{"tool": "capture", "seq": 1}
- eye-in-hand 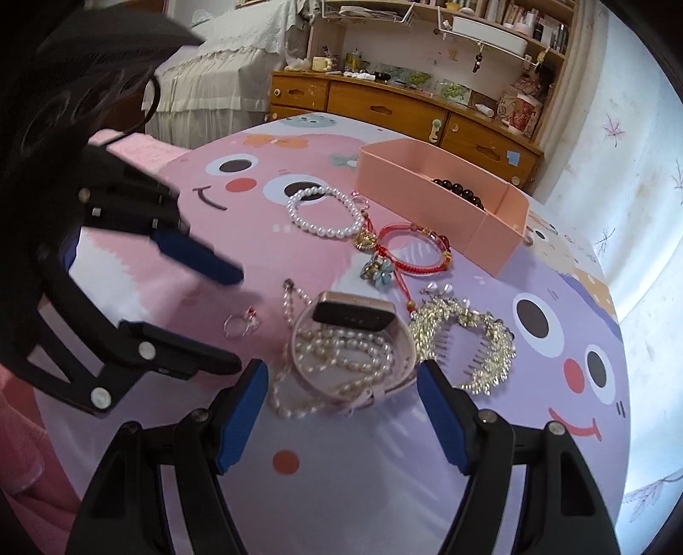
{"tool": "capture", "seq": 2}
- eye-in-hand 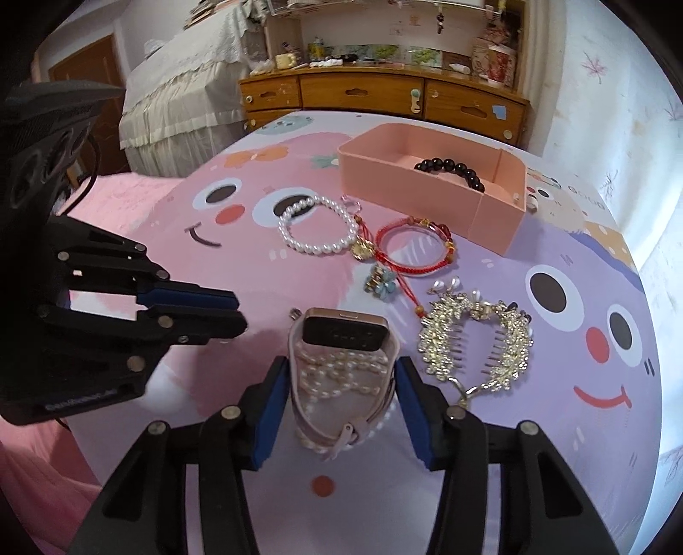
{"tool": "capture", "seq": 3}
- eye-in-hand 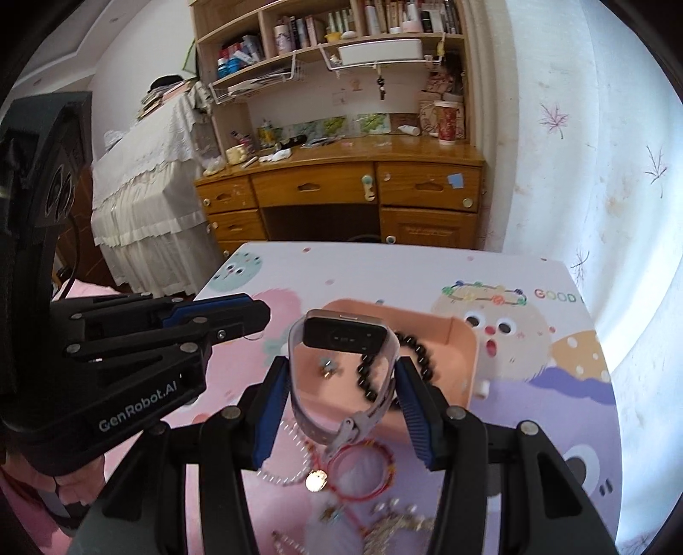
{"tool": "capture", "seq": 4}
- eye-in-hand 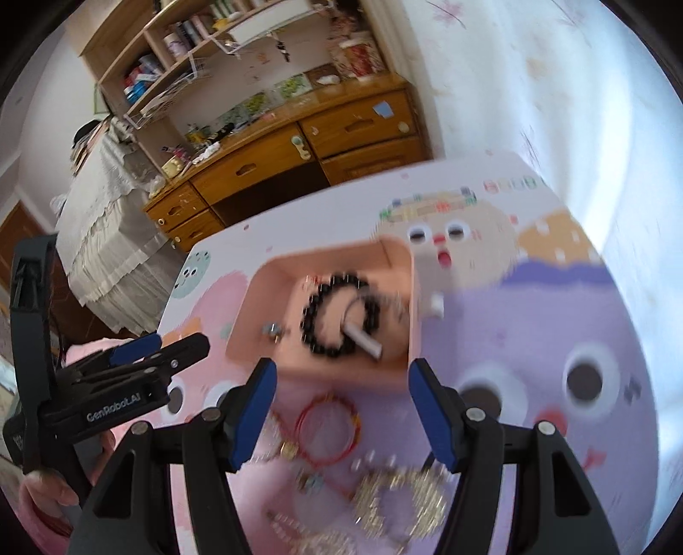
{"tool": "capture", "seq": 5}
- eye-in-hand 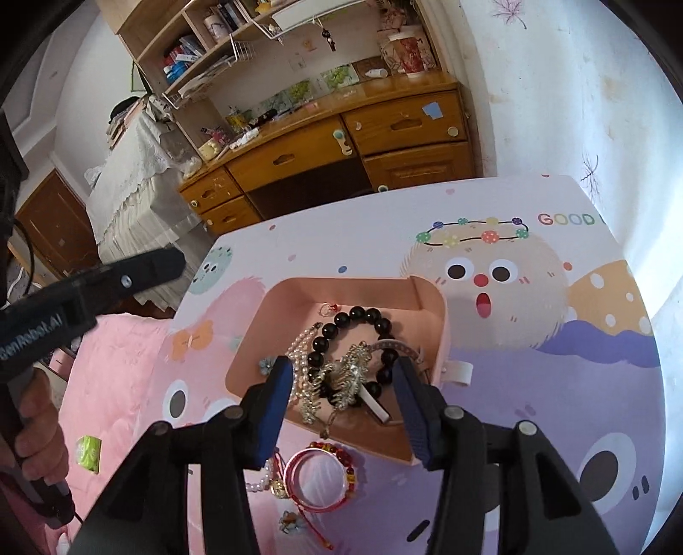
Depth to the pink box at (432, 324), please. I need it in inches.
8.5 inches.
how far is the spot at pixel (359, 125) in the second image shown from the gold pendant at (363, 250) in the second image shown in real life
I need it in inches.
12.9 inches.
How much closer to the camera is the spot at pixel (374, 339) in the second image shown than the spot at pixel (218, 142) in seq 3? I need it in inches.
36.9 inches.
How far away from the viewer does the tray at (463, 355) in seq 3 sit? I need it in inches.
10.2 inches.
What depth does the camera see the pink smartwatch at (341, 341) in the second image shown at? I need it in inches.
5.3 inches.
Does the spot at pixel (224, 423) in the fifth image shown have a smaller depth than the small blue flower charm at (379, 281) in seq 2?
Yes.
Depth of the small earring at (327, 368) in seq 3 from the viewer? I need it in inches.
11.0 inches.
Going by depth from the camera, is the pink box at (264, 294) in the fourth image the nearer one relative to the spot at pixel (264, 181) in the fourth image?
Yes.
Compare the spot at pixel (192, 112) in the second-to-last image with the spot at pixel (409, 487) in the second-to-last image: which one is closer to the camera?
The spot at pixel (409, 487) in the second-to-last image.
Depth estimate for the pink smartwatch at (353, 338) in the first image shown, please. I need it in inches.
5.8 inches.
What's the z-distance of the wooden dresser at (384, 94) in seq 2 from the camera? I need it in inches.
27.8 inches.
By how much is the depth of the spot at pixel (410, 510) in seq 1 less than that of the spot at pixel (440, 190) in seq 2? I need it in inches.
3.7 inches.
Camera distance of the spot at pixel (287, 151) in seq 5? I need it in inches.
29.7 inches.
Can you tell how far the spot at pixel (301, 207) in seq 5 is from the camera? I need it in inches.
49.4 inches.
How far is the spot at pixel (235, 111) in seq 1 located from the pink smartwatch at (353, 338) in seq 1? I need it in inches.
53.9 inches.
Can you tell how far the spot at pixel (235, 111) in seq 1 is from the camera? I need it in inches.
38.8 inches.
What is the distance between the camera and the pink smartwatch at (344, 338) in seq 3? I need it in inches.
5.2 inches.
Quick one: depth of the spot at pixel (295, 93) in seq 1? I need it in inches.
35.3 inches.
